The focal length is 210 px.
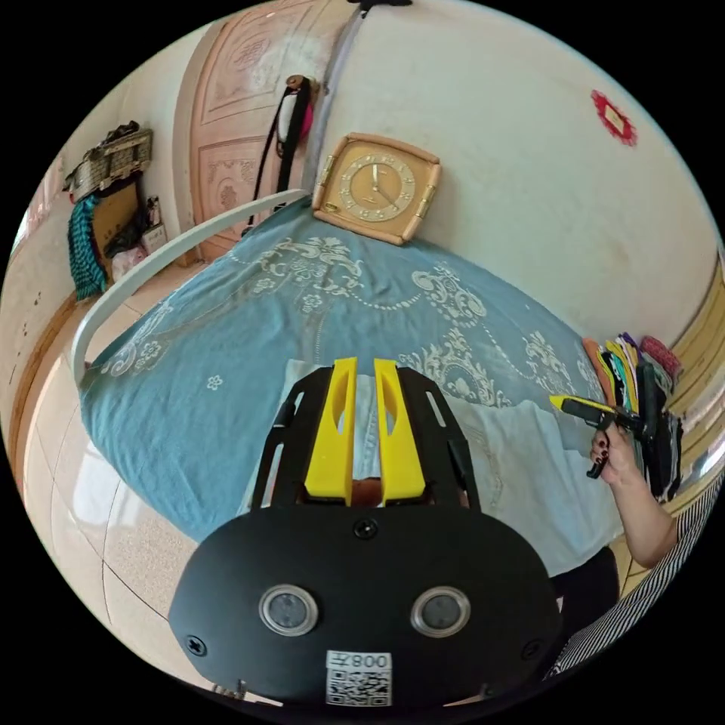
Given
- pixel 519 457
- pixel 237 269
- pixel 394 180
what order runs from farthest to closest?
1. pixel 394 180
2. pixel 237 269
3. pixel 519 457

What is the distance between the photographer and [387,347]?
18.56 inches

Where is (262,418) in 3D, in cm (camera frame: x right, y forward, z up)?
(-16.7, 31.4, -7.6)

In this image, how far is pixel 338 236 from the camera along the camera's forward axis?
0.73 metres

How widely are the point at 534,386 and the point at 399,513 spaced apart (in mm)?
707

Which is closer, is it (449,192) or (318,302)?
(318,302)

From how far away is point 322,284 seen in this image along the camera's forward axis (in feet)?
1.77

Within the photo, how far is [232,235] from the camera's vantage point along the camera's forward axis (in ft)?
3.85

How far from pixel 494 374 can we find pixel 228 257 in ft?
2.77

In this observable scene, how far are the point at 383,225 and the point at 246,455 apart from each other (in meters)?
0.93

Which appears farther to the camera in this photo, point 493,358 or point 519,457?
point 493,358

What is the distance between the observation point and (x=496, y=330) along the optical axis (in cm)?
63.5

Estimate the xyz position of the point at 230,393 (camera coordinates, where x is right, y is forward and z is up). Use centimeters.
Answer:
(-23.2, 32.0, -3.9)

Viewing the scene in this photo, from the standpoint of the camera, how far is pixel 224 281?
45.8cm

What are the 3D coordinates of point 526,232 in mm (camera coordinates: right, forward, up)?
(770, 713, 666)

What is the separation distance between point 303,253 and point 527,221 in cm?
102.1

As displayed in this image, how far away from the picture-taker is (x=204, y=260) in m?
1.47

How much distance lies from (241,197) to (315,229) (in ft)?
2.62

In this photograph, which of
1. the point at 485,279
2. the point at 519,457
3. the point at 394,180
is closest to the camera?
the point at 519,457

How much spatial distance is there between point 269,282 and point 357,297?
0.775 ft

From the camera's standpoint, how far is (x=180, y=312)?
0.38 metres

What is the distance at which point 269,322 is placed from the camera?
0.43 meters

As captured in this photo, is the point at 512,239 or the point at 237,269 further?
the point at 512,239
